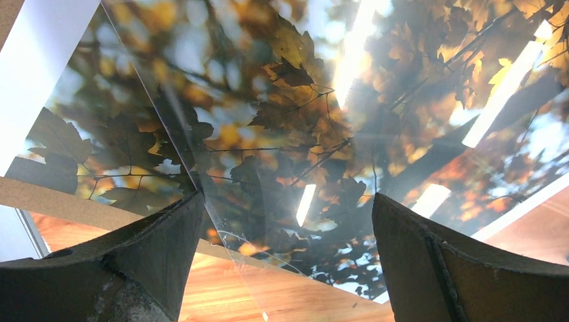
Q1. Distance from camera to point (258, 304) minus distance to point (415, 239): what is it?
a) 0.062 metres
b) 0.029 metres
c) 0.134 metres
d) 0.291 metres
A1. c

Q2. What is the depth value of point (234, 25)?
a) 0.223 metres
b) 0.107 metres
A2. b

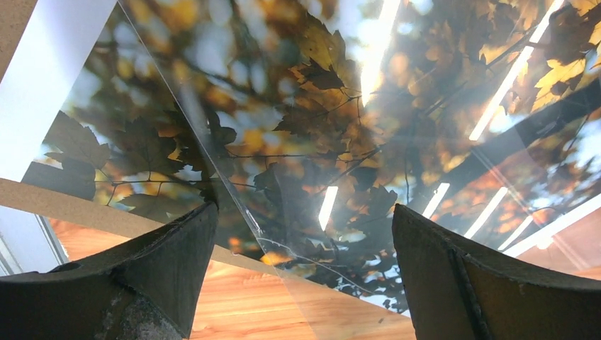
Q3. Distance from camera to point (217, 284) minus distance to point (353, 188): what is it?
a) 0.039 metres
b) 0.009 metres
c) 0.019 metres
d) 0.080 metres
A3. a

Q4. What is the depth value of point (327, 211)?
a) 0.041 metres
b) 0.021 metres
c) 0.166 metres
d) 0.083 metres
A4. c

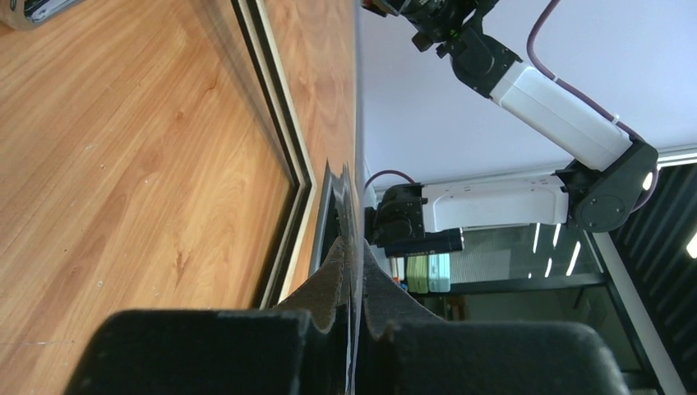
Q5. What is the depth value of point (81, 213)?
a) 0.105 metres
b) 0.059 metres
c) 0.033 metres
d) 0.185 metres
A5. d

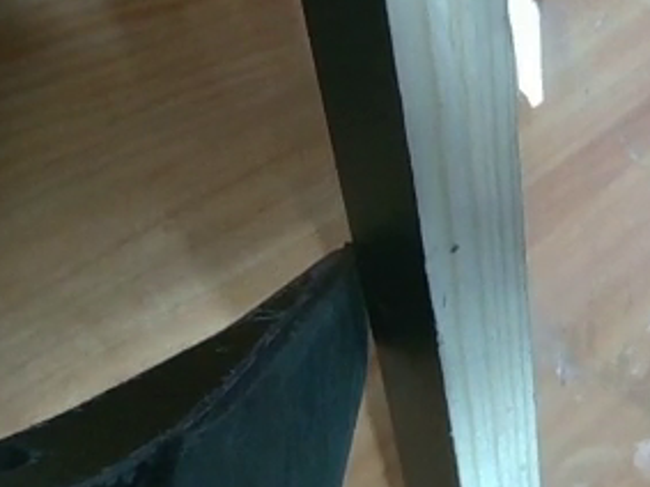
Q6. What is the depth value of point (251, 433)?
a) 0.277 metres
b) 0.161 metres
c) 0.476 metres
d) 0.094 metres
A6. d

